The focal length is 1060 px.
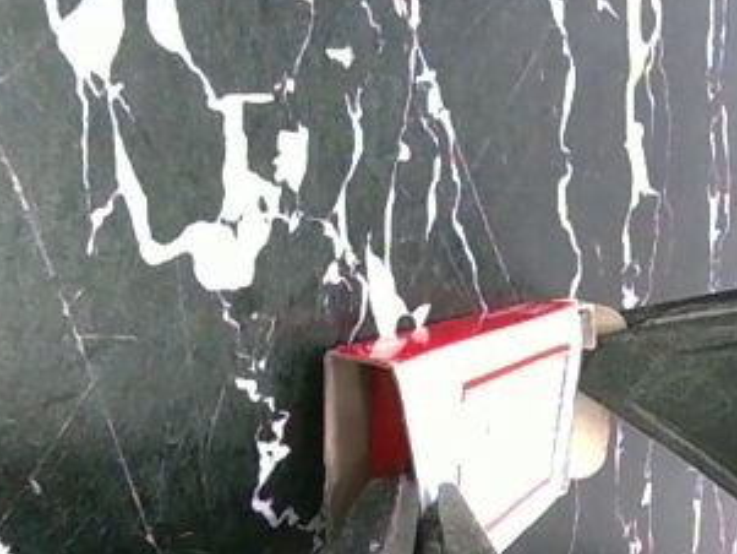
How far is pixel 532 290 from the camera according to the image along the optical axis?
0.655 feet

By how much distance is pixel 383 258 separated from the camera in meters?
0.153

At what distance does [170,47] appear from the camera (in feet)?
0.370

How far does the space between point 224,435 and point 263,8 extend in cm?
5.0

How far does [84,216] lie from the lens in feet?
0.349

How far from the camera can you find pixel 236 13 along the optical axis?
0.120 m

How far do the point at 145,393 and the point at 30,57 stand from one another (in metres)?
0.038

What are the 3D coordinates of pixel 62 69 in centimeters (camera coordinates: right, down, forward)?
(-2.8, -1.9, 10.2)

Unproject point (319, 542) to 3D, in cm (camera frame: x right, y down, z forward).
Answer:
(-0.7, 3.8, 15.1)

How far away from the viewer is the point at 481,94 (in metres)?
0.171

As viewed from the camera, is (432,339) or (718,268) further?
(718,268)

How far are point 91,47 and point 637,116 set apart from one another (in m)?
0.155

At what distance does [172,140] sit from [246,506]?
0.048 metres

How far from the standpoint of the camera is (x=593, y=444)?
0.212m

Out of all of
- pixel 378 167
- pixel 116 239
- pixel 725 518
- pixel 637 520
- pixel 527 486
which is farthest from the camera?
pixel 725 518

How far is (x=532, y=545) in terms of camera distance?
0.221m

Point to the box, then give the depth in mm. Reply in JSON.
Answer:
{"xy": [481, 415], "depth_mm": 158}

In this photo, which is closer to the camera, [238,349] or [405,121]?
[238,349]
